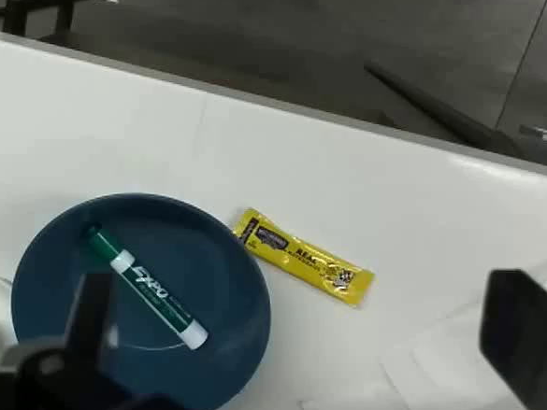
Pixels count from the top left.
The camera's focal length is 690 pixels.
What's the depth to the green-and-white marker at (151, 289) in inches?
About 20 inches

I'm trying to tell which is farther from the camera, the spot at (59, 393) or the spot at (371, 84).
The spot at (371, 84)

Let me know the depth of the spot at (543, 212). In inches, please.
About 20 inches

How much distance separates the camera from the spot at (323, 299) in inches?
About 21 inches

